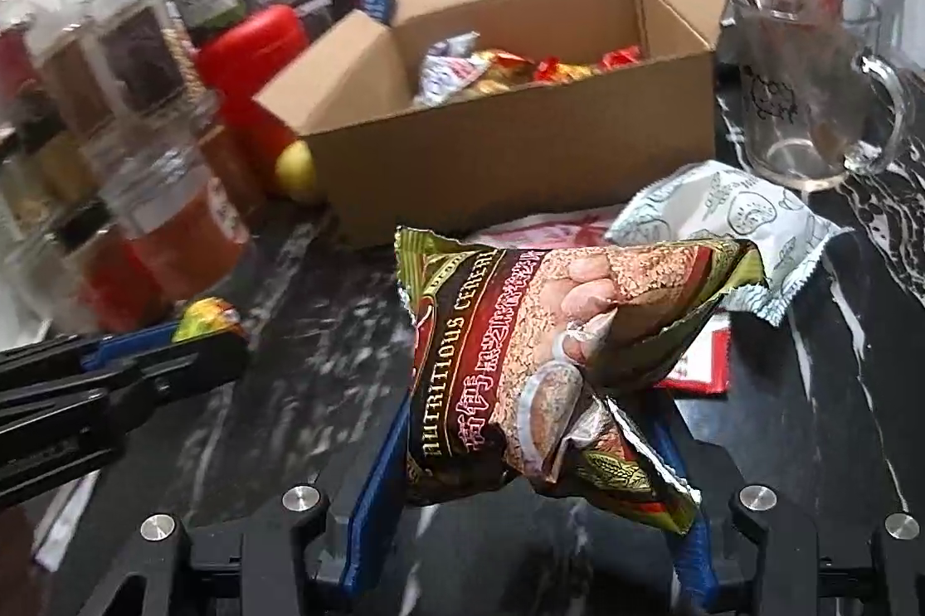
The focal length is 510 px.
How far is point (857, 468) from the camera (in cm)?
15.0
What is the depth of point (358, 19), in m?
0.406
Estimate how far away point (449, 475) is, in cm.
9.1
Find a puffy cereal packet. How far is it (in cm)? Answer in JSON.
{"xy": [541, 352], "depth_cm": 8.8}
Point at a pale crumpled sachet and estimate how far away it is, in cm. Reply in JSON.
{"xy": [732, 220], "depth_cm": 21.2}
